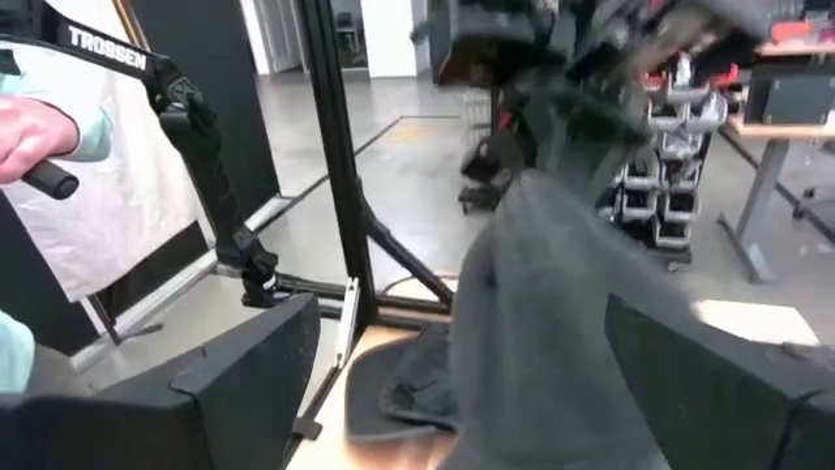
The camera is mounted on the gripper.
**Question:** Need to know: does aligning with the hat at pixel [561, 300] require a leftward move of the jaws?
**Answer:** No

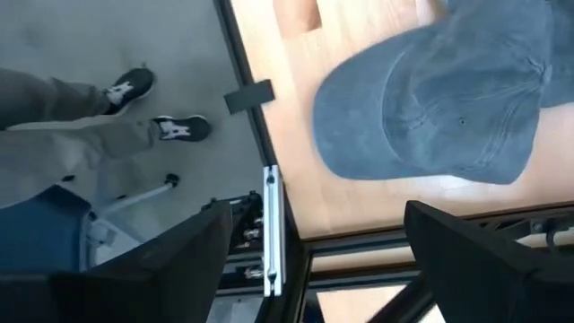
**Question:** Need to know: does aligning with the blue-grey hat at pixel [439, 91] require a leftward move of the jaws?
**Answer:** No

